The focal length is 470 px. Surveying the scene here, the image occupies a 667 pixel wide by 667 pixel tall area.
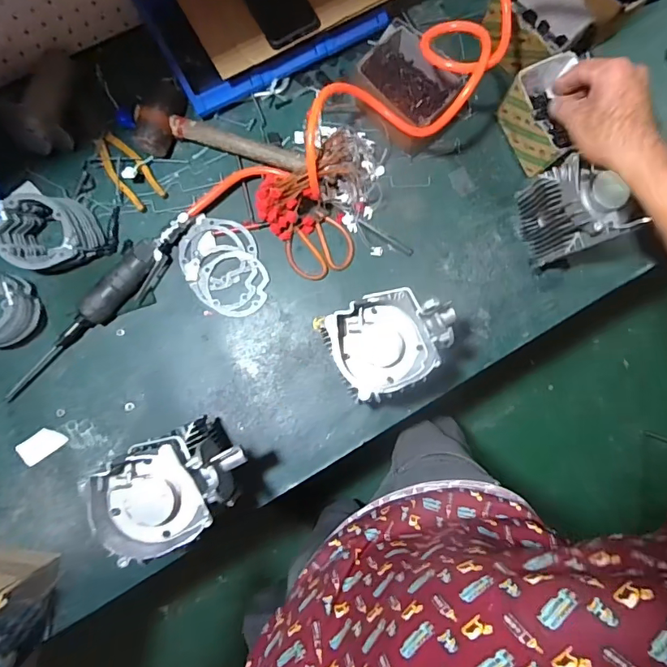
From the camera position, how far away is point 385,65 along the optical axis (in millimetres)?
733

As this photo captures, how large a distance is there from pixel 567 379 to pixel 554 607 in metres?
1.42

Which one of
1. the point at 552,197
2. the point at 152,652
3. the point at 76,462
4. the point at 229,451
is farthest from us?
the point at 152,652

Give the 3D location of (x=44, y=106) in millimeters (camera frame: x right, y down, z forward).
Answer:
(-405, -323, 731)

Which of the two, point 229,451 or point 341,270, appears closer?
point 229,451

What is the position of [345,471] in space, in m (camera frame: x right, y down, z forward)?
(0.050, 0.467, 1.598)

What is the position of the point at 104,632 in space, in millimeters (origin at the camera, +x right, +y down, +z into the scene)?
(-575, 767, 1277)

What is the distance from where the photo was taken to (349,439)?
2.424ft

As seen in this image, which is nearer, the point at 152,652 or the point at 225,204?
the point at 225,204

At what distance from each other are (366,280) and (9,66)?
23.73 inches

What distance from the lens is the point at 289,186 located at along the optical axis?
2.263 feet

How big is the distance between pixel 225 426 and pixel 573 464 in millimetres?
1208

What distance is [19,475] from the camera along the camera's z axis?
0.71 m

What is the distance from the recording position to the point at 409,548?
376 millimetres

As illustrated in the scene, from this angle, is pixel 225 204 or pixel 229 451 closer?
pixel 229 451

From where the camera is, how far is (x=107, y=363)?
751mm

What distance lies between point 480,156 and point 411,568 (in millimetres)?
682

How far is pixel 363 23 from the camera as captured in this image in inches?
29.71

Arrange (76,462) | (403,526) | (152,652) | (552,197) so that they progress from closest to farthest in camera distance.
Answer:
(403,526)
(552,197)
(76,462)
(152,652)

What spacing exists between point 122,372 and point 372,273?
41.0 cm

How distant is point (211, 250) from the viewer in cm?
76.1

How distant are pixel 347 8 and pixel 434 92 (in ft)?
0.57

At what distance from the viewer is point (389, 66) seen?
73.4 centimetres
